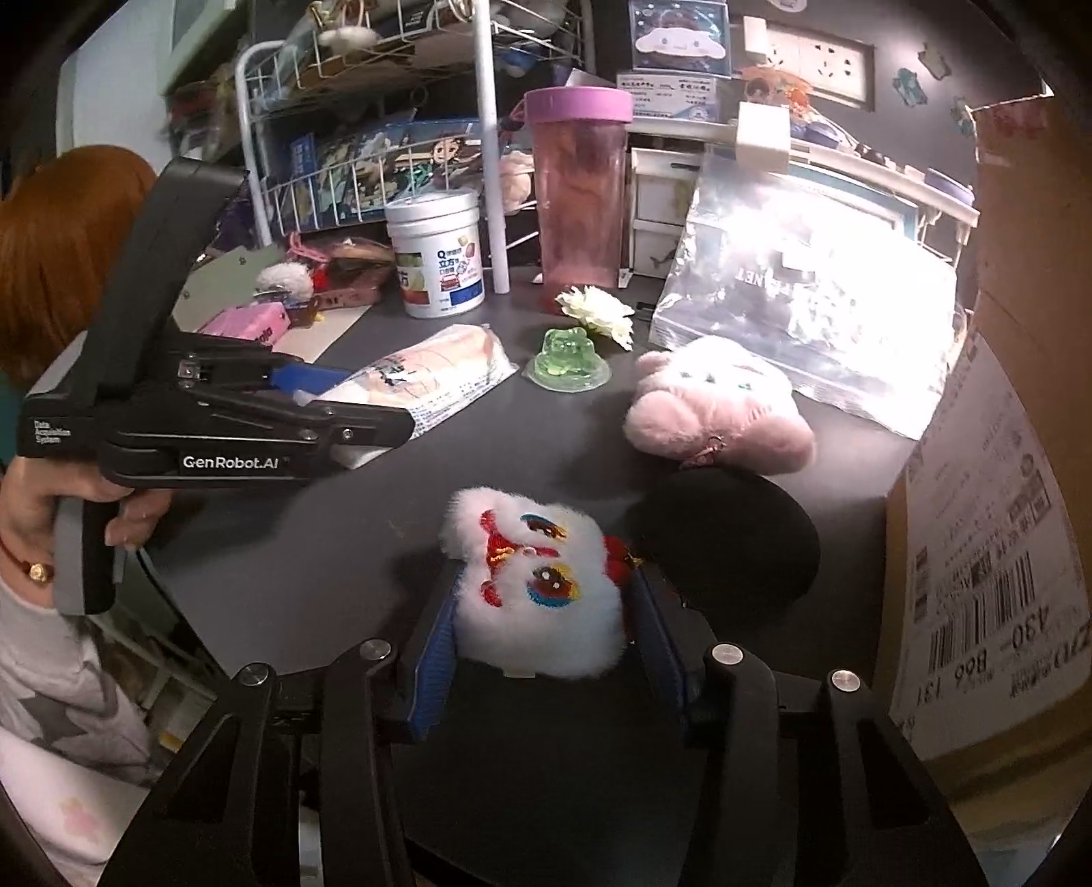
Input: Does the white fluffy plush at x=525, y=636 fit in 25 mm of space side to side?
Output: No
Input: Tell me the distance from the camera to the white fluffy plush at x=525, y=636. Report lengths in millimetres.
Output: 96 mm
